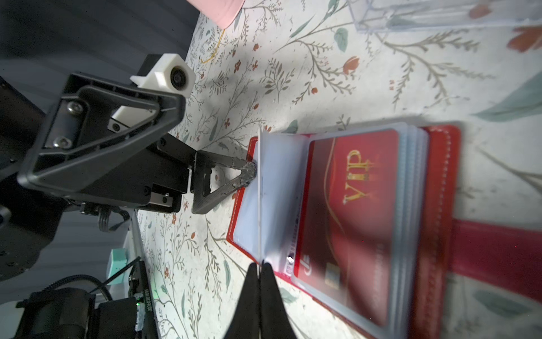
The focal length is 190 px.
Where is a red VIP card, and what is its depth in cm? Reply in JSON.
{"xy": [347, 223], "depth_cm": 10.1}
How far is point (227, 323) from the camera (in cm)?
17.7
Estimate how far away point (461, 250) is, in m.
0.080
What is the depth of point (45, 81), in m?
0.386
